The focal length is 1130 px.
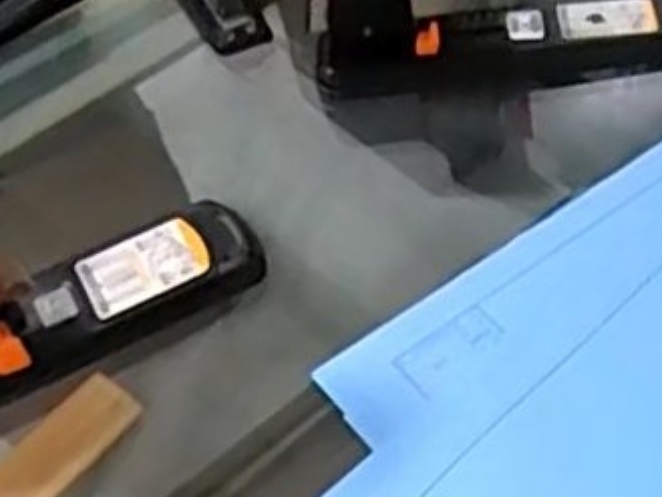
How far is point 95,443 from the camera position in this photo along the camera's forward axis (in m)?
0.710

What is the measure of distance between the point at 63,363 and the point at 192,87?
1457 millimetres

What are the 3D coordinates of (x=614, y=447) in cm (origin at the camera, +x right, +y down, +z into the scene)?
(16.2, 11.5, 63.3)

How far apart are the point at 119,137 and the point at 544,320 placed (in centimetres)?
92.3

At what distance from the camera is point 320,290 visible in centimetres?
178.1

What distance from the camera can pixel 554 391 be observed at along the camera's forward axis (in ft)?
2.191

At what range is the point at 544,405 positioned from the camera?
66.3cm

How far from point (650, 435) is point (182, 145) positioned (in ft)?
5.175

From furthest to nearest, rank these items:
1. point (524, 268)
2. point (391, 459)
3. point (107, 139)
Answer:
point (107, 139) > point (524, 268) > point (391, 459)

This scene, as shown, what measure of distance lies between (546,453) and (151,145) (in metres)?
0.983

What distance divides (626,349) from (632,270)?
0.063 metres

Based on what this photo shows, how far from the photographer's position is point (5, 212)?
146.5 centimetres

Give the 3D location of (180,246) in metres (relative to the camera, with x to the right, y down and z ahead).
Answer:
(-0.102, -0.001, 0.798)

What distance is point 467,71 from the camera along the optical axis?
91.1 cm

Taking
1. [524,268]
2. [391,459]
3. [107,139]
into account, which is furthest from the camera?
[107,139]

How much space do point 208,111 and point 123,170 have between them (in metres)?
0.636

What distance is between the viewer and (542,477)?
628 millimetres

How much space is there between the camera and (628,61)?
90.7cm

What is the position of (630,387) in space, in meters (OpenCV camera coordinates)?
(0.179, 0.084, 0.660)

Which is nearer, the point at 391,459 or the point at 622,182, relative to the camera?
the point at 391,459

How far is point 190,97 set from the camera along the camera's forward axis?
2161 millimetres
